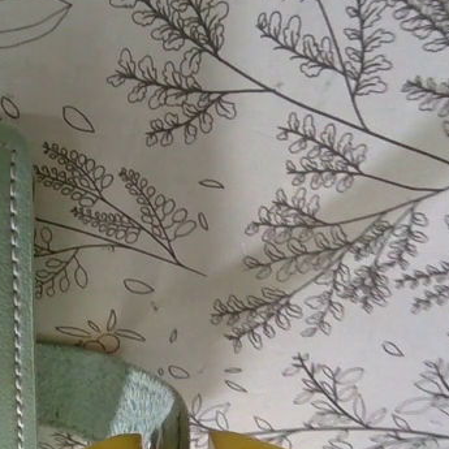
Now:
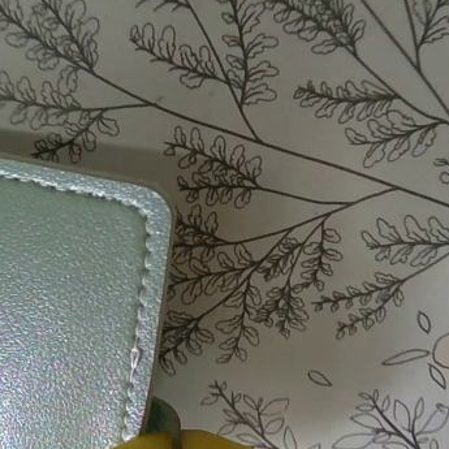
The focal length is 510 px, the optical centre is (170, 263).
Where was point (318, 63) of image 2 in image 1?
[427, 59]
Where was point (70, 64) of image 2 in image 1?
[196, 46]
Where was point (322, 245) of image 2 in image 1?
[410, 228]
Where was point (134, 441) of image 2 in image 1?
on the gripper
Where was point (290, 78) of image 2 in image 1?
[401, 72]
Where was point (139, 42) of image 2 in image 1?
[266, 29]
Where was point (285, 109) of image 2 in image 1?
[393, 101]
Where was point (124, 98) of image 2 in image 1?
[244, 82]
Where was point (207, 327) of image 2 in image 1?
[297, 303]
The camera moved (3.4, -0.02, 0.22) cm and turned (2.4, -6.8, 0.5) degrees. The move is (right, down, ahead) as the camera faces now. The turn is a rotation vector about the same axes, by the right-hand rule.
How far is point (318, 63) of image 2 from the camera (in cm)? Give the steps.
Match in image 1: (427, 59)
Lens distortion: small
With the camera's turn undone = (427, 59) rotated by (-2.4, 6.8, -0.5) degrees = (501, 67)
Disparity in x = 501 - 318 = 183 px
Pixels from centre = 501 - 170 = 331 px
Depth = (focal length × move right - pixels from centre × move ahead) / disparity = (510 × 3.4 - 331 × 0.22) / 183 = (1734 - 72.82) / 183 = 1661.18 / 183 = 9.1 cm
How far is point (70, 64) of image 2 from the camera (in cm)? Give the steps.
Match in image 1: (196, 46)
Lens distortion: small
With the camera's turn undone = (196, 46) rotated by (-2.4, 6.8, -0.5) degrees = (255, 68)
Disparity in x = 255 - 70 = 185 px
Pixels from centre = 255 - 170 = 85 px
Depth = (focal length × move right - pixels from centre × move ahead) / disparity = (510 × 3.4 - 85 × 0.22) / 185 = (1734 - 18.7) / 185 = 1715.3 / 185 = 9.3 cm
